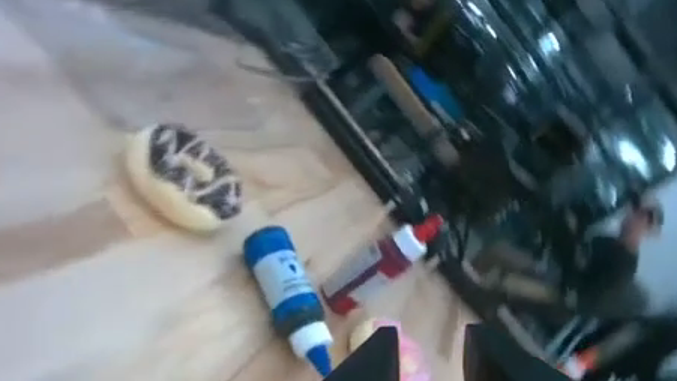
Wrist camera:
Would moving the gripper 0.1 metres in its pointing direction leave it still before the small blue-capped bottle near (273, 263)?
Yes
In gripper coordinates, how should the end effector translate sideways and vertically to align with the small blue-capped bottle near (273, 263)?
Left by 0.095 metres, then down by 0.065 metres
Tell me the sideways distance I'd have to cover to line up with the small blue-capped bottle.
Left by 0.095 metres
